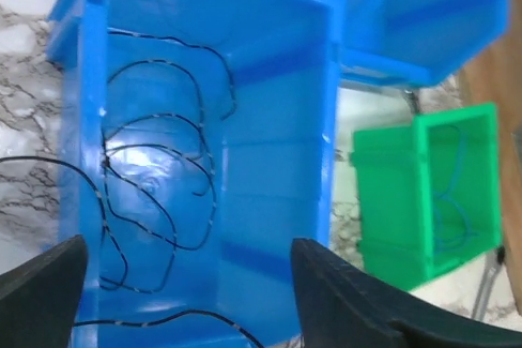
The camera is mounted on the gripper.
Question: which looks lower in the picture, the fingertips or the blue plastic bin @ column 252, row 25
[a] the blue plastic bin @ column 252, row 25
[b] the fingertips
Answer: [b]

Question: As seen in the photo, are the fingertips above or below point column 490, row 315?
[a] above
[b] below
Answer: [a]

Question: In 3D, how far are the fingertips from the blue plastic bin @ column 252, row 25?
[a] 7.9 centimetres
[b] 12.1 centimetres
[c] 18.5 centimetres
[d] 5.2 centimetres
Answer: [c]

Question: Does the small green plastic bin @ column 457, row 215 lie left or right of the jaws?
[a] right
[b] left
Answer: [a]

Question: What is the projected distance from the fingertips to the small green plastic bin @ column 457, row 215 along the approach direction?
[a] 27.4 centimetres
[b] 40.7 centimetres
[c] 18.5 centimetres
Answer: [c]

